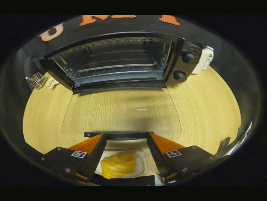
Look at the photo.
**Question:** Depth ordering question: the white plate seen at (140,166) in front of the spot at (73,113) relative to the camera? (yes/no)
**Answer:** Yes.

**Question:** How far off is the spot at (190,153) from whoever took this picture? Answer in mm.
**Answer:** ~67 mm.

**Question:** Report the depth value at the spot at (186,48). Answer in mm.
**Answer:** ~121 mm.

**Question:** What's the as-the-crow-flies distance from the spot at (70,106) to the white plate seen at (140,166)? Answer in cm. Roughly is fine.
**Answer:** ~29 cm.

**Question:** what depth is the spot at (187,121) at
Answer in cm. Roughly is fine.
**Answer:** ~22 cm.

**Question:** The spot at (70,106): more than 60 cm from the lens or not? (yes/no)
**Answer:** No.

